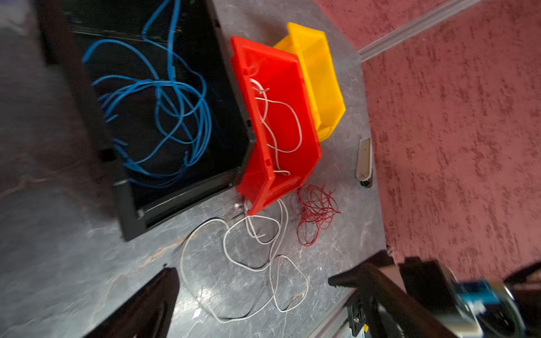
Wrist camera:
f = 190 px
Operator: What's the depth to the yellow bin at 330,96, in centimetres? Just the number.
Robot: 37.4
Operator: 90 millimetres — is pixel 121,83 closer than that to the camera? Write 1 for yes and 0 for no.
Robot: 0
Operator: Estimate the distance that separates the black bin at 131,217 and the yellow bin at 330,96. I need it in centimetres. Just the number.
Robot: 36.4
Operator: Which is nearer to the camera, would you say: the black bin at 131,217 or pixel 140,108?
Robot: black bin at 131,217
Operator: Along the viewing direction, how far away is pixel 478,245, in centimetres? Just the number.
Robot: 56.9
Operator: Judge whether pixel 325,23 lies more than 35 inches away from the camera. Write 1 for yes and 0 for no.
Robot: 0
